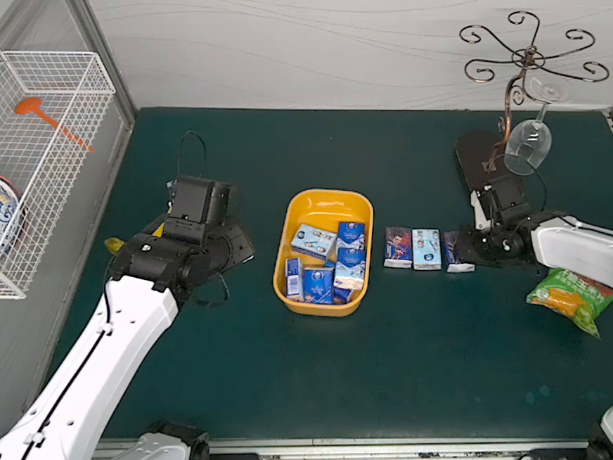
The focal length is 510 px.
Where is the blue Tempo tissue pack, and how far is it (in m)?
(317, 283), 0.901 m
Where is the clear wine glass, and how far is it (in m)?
(527, 148), 0.903 m
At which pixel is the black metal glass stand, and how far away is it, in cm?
(481, 162), 111.9 cm
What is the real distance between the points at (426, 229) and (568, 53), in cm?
40.7
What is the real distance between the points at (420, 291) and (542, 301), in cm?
21.4
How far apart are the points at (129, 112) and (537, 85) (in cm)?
93.0
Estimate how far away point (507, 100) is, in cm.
98.4
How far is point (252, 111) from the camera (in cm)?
121.7
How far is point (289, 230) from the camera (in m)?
0.97
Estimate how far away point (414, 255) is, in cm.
96.8
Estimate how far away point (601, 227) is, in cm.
63.8
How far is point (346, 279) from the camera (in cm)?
89.4
